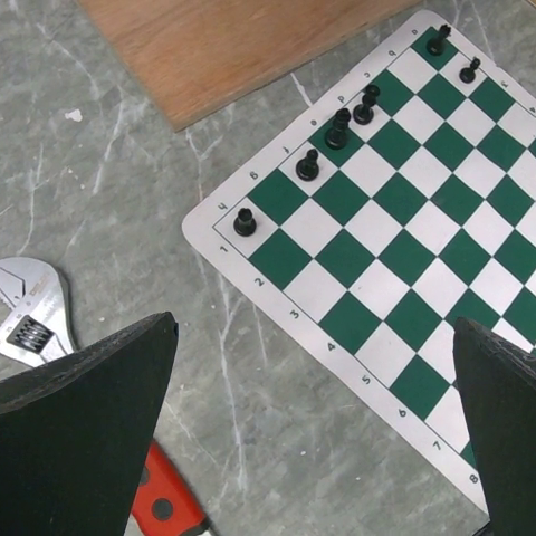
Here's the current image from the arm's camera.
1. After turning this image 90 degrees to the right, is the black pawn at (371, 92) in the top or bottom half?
Bottom.
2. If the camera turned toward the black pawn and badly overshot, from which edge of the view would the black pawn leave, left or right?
Left.
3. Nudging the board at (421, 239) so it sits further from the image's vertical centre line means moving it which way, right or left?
Right.
